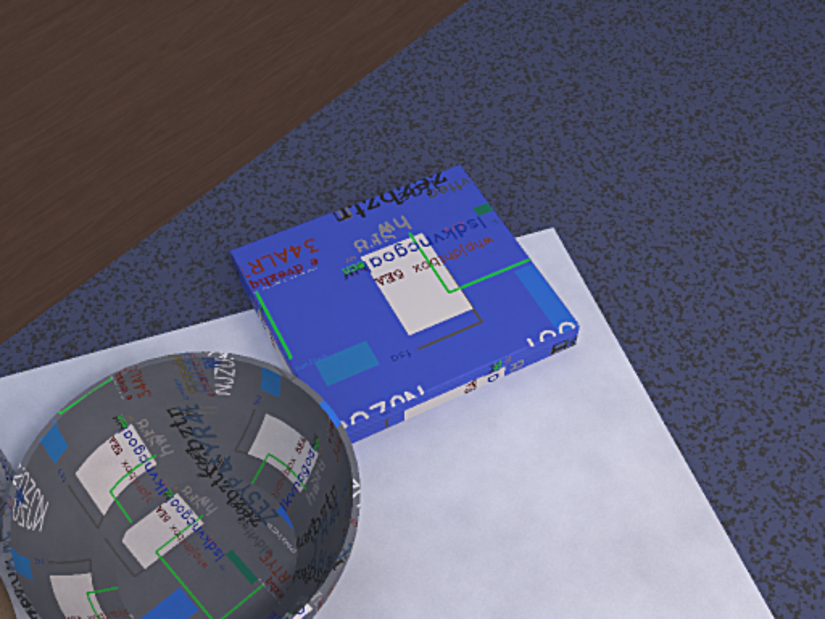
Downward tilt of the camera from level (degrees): 54 degrees
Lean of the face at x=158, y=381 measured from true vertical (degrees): 12 degrees
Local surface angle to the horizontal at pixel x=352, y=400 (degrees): 0 degrees
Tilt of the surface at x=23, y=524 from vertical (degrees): 11 degrees
